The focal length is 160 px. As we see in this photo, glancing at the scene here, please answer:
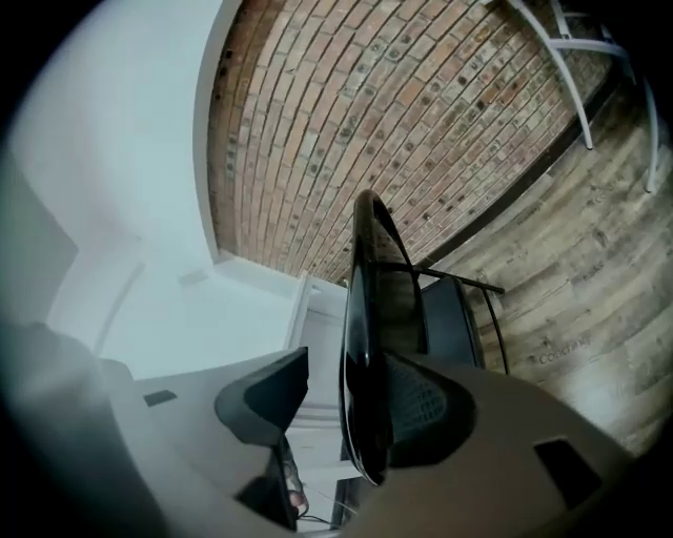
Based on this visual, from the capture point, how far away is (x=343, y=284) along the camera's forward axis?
50.19 inches

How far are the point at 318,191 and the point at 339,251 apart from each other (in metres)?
0.398

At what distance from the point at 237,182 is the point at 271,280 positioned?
743 mm

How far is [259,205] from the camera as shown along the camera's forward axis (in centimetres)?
77.3

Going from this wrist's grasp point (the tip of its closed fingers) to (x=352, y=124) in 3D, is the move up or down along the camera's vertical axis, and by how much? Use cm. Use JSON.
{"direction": "up", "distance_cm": 59.0}

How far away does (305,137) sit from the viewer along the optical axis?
0.504 metres

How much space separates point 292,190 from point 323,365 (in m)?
1.221

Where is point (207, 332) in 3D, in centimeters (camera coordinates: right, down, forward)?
(-89.0, 41.1, 84.3)

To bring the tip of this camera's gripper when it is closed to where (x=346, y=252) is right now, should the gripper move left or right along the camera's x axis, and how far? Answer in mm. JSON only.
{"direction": "right", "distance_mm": 45}

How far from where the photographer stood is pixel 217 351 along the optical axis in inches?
32.20

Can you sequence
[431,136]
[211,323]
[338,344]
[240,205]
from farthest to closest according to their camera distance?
[338,344], [211,323], [240,205], [431,136]

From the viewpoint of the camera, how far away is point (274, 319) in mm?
1084

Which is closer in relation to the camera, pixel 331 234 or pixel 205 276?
pixel 331 234

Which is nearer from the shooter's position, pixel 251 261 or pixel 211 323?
pixel 211 323

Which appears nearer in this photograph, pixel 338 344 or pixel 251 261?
pixel 251 261

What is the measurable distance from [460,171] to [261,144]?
33.47 inches

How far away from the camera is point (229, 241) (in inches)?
39.95

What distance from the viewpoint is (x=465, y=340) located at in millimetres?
308

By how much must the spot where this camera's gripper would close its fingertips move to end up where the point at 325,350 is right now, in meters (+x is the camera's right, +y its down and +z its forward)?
(-0.116, 0.597, 1.117)

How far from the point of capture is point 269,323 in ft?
3.472

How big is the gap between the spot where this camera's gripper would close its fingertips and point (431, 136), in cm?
73.7

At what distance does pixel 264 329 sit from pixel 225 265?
23.04 inches

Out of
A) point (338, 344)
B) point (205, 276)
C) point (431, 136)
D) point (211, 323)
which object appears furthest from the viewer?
point (338, 344)

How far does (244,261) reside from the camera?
1156 millimetres

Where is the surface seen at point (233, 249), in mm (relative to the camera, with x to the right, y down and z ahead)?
(-820, -169, 1085)

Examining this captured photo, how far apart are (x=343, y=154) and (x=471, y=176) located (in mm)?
564

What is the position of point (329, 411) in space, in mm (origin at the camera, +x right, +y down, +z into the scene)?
(-78, 1017, 930)
